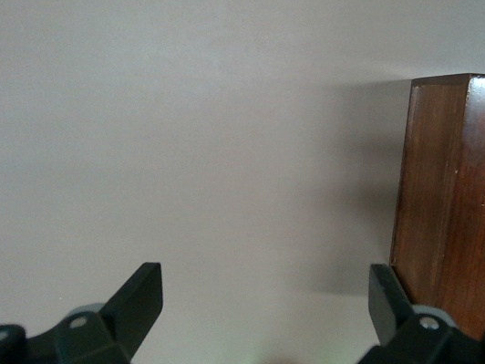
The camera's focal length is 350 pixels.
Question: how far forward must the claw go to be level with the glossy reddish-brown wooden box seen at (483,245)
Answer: ~25.2 cm

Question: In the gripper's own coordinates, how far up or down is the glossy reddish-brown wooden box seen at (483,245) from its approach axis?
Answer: down by 7.6 cm

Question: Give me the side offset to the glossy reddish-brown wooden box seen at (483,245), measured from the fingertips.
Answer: right by 24.6 cm

